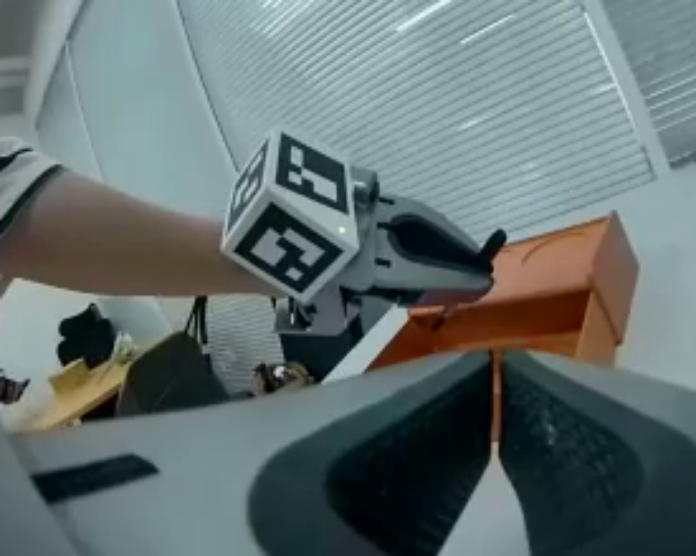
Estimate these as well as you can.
Q: How far is the box at (550, 279) located from point (550, 329)? (Unit: meters) Just the number. Not visible? Then just say "n/a".
A: 0.05
Q: Distance of point (555, 165) from the lens? (Unit: meters) Just the number.
A: 0.66
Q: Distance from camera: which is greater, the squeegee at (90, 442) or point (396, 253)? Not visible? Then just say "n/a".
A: n/a
Q: Looking at this photo, what's the depth of point (160, 117)? (Unit: meters) Just the number.
A: 1.38
